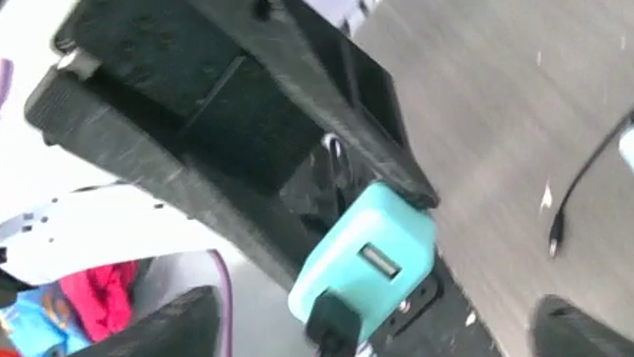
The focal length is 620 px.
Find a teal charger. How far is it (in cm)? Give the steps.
Position in the image: (369, 262)
Opposite edges: (326, 236), (403, 300)
Size in the image = sqrt((403 - 326)^2 + (300 - 236)^2) = 100 px
Real size: about 2.8 cm
Depth = focal length * real size / size in the image = 620 * 2.8 / 100 = 17.4 cm
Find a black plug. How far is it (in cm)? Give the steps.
Position in the image: (336, 324)
Opposite edges: (324, 353), (346, 302)
Size in the image = sqrt((346 - 324)^2 + (353 - 302)^2) = 56 px
Real size: about 1.5 cm
Depth = focal length * real size / size in the image = 620 * 1.5 / 56 = 16.6 cm
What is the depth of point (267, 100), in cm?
23.6
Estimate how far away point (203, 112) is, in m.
0.230
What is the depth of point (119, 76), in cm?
21.3
